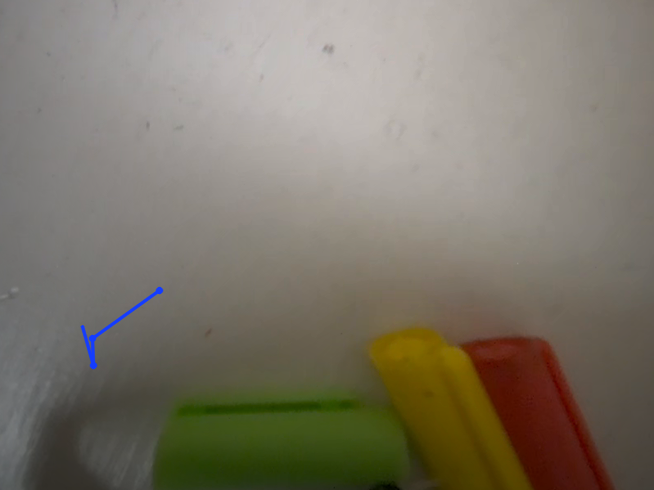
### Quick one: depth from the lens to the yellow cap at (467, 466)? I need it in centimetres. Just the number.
9.9

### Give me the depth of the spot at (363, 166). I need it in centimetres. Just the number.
9.9

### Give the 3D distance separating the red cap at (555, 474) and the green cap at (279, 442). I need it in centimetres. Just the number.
4.2

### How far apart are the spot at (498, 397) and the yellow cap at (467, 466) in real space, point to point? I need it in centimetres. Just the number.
1.1

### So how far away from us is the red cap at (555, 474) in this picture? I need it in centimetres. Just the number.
10.0

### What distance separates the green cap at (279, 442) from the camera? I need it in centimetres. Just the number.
9.4

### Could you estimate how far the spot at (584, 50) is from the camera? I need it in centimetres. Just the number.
10.3

